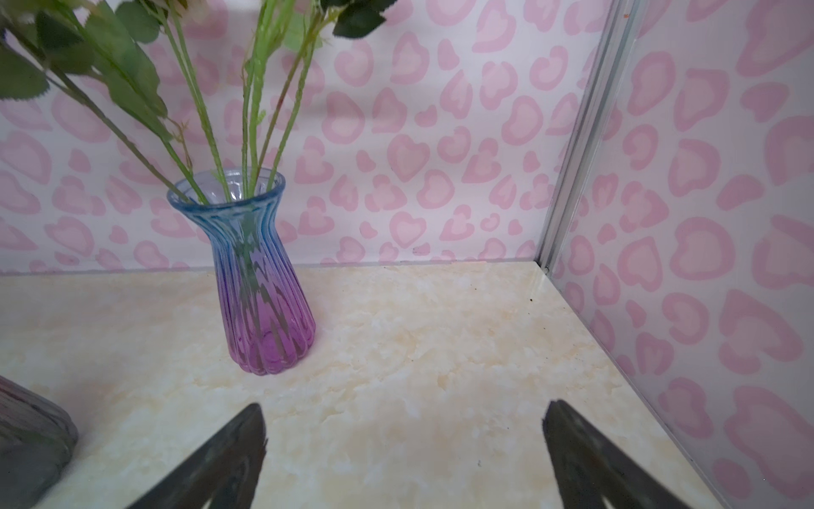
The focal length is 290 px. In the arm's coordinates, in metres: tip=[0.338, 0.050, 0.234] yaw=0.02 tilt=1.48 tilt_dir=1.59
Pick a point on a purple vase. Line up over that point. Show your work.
Purple vase: at (269, 325)
Where the gripper would land: below the picture
Error right in the picture ~ -0.150 m
Error up in the picture ~ 0.184 m
Picture right, in the arm's axes = (cos(yaw), sin(yaw)) = (cos(0.02), sin(0.02)) = (1.000, 0.020)
Picture up, in the arm's axes = (-sin(yaw), cos(yaw)) = (-0.020, 1.000)
Move = error right * picture right + error up * picture up = -0.150 * (1.000, 0.020) + 0.184 * (-0.020, 1.000) = (-0.154, 0.181) m
New position = tip + move = (0.338, 0.050) + (-0.154, 0.181) = (0.184, 0.231) m
Length of the move = sqrt((-0.154)**2 + 0.181**2) = 0.238 m
Already lined up (within 0.02 m)? 0.238 >= 0.02, so no
